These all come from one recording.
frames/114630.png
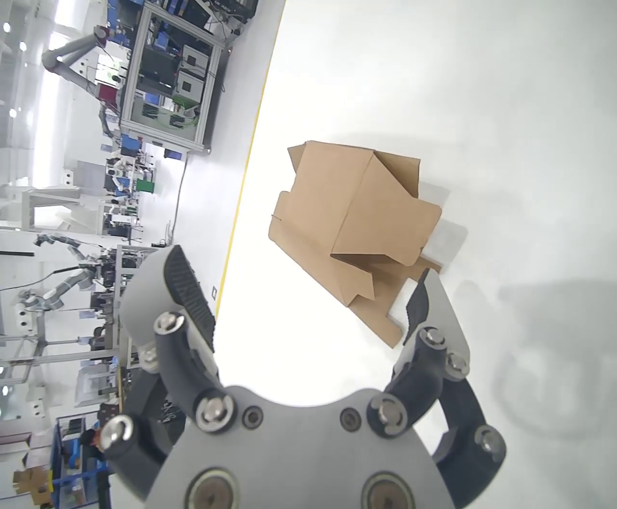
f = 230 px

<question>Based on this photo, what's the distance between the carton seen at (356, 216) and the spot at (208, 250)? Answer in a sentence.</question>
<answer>They're about 8.5 feet apart.</answer>
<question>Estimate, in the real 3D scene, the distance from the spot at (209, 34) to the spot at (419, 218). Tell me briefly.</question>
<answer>About 10.9 feet apart.</answer>
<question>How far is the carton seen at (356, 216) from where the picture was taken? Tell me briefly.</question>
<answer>Depth: 0.5 feet.</answer>
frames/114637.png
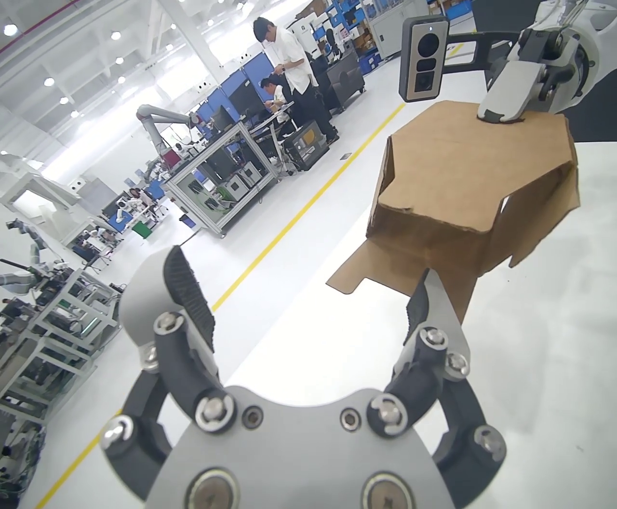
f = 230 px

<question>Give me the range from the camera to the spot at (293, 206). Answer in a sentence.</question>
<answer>The spot at (293, 206) sits about 8.1 feet away.</answer>
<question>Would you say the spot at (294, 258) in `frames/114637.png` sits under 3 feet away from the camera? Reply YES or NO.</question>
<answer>NO</answer>
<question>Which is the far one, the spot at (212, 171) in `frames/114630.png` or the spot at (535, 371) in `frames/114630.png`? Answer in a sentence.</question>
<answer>My answer is the spot at (212, 171) in `frames/114630.png`.</answer>
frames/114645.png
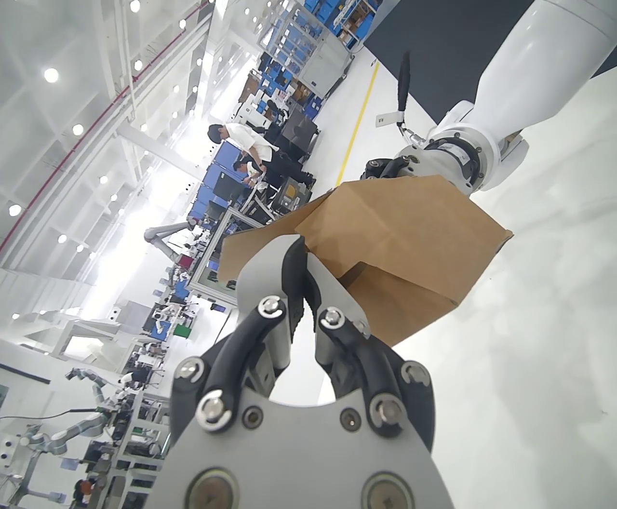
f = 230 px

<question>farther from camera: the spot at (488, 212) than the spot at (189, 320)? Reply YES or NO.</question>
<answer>NO</answer>
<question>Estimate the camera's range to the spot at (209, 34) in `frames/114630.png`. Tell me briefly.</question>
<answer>Maybe 7.4 feet.</answer>
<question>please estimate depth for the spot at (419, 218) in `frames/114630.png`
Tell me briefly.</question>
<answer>Close to 0.4 feet.</answer>
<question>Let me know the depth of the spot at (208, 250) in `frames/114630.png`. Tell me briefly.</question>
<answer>8.3 feet from the camera.</answer>
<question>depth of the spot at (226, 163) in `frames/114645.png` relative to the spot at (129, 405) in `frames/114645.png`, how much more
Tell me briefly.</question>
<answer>About 11.4 feet further away.</answer>
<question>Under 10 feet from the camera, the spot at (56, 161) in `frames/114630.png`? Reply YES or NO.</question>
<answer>NO</answer>
